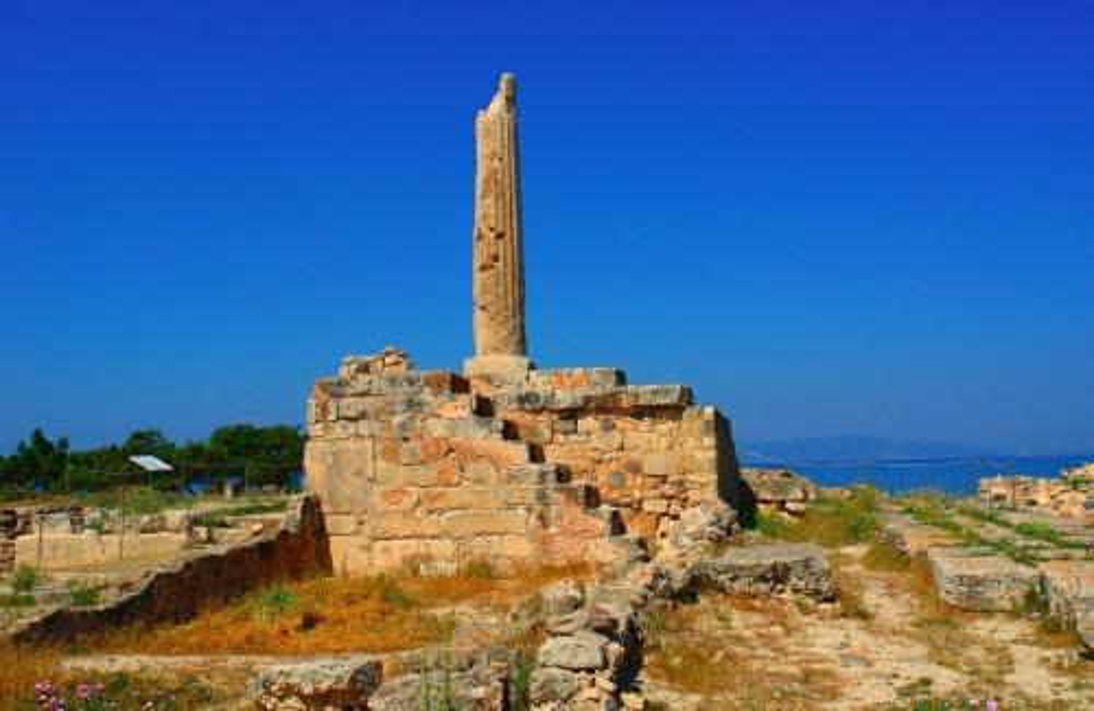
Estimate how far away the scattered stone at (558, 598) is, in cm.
759.4
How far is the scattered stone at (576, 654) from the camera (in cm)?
591.0
